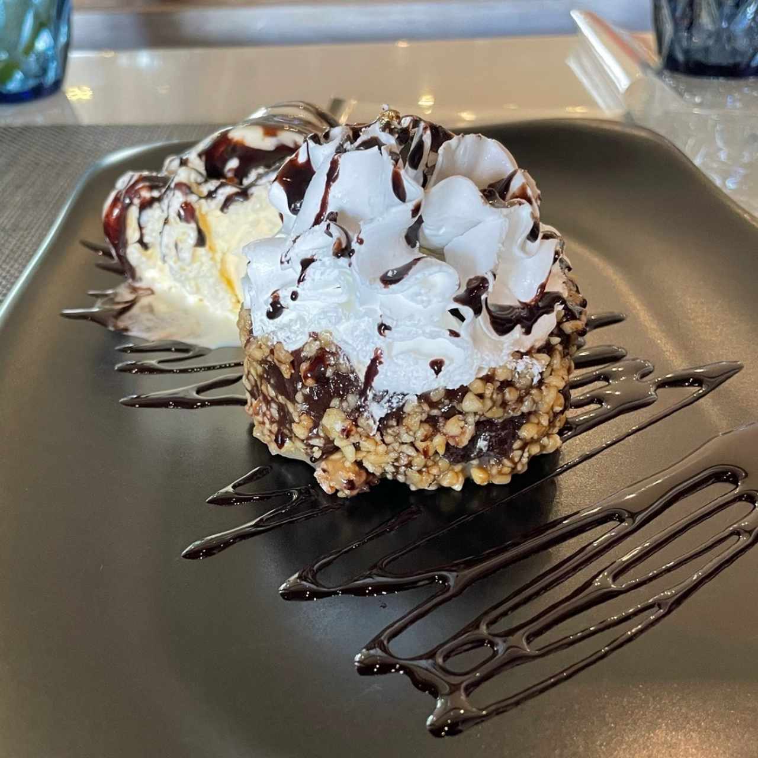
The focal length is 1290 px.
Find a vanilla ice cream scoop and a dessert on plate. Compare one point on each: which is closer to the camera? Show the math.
Vanilla ice cream scoop: pixel (203, 222), depth ≈ 36.2 cm
Dessert on plate: pixel (408, 310), depth ≈ 27.9 cm
Compare the depths: 27.9 < 36.2
Closer: dessert on plate
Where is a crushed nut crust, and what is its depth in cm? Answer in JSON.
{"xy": [417, 425], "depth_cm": 28.8}
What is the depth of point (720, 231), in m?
0.369
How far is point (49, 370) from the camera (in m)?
0.334
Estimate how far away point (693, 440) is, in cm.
30.6
